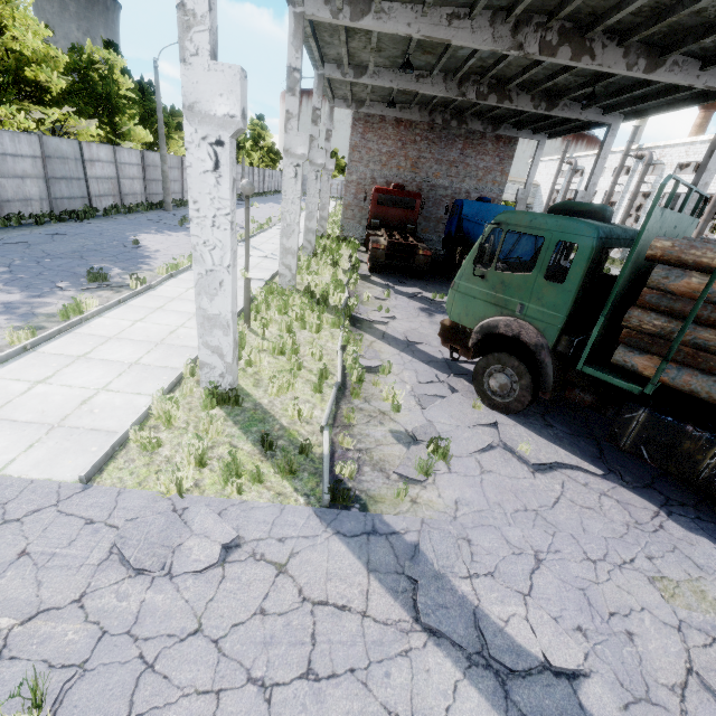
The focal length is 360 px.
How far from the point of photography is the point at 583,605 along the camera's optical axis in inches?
153

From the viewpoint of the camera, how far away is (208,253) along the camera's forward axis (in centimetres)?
556

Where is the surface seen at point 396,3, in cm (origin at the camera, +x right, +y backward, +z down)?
(103, -953, -943)

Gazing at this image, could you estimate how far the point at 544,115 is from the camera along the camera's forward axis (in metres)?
18.6

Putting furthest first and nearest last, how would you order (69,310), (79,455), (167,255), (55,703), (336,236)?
(336,236) > (167,255) > (69,310) > (79,455) > (55,703)

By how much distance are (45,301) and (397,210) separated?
1723cm

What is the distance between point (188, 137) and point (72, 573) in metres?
5.32

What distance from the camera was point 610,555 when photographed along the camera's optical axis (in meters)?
4.52

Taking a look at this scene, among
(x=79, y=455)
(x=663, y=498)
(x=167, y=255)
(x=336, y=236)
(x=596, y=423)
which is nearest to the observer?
(x=79, y=455)

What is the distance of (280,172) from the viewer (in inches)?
2724

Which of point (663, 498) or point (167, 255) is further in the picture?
point (167, 255)

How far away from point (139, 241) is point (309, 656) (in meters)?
18.3

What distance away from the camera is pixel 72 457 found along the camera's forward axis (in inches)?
187

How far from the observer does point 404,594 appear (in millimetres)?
3730

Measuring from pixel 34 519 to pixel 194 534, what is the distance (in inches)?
67.6

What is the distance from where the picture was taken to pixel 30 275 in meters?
10.6

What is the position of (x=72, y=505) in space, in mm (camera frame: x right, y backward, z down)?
(-3294, -4125, 1695)

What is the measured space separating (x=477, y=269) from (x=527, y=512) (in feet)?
14.1

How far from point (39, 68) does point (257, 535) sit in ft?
83.8

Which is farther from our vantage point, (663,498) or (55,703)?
(663,498)

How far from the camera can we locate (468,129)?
22000 millimetres

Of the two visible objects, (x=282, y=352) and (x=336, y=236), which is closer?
(x=282, y=352)

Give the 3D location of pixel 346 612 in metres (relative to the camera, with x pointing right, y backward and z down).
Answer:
(-0.11, -3.50, 2.49)
